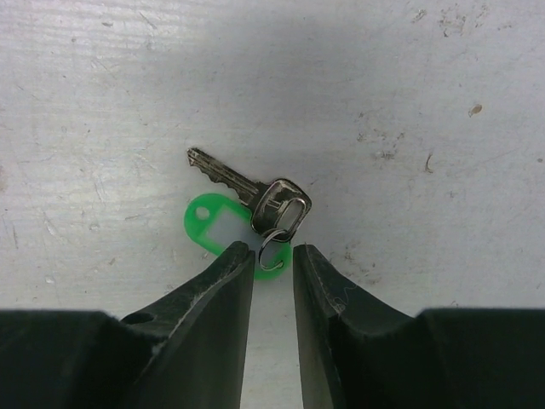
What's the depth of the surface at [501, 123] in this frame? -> 6.0 inches.
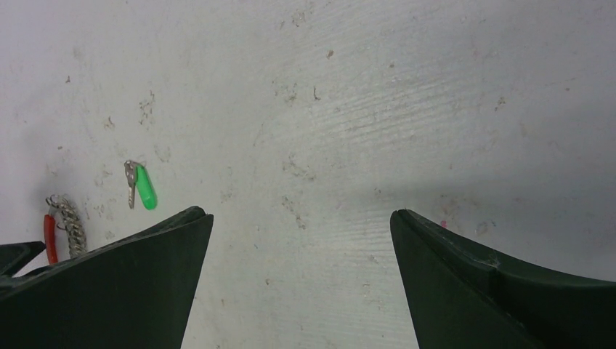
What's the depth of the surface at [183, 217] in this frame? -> 4.8 inches.
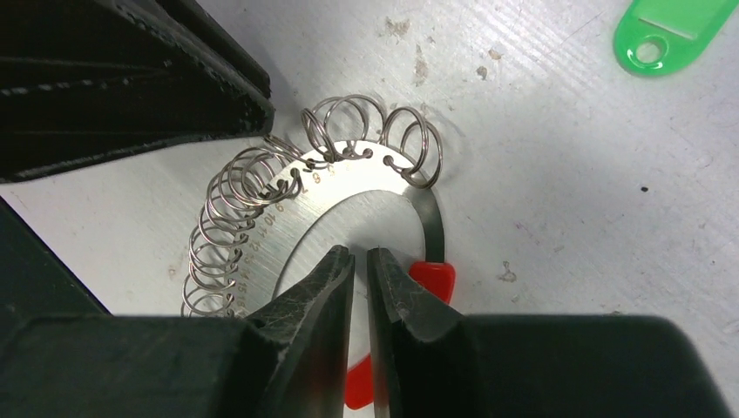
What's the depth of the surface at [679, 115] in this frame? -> 4.3 inches.
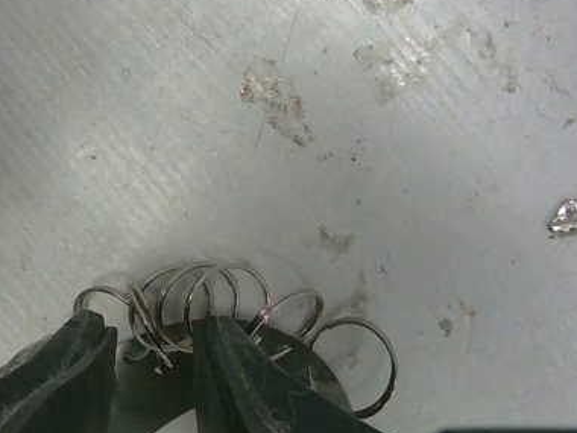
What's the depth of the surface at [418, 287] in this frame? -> 6.3 inches.
